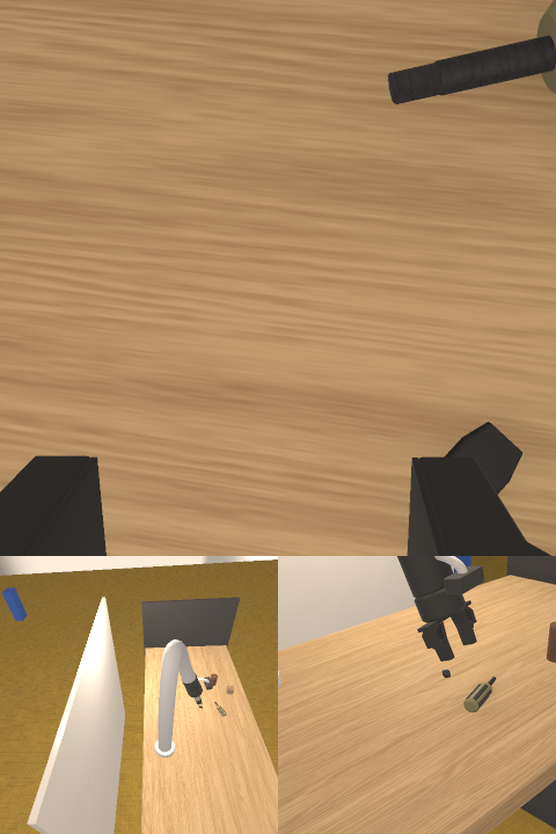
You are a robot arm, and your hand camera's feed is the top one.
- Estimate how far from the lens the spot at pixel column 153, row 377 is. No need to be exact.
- 0.14 metres.
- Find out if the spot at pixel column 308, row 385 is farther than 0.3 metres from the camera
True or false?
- False.
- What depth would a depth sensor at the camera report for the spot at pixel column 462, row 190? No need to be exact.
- 0.14 metres.
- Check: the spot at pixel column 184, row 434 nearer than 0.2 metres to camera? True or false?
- True.
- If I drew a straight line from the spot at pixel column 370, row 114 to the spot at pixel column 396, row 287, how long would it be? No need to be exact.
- 0.04 metres.
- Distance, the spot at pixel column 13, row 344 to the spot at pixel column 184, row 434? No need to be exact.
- 0.04 metres.
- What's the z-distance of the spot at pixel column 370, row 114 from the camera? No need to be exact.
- 0.14 metres.
